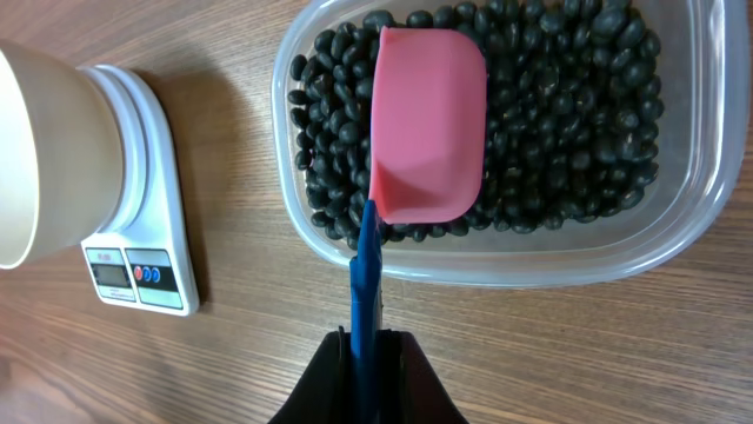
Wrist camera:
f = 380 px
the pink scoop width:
3.8 centimeters.
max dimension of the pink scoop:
6.5 centimeters.
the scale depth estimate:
33.7 centimeters.
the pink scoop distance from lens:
12.5 centimeters.
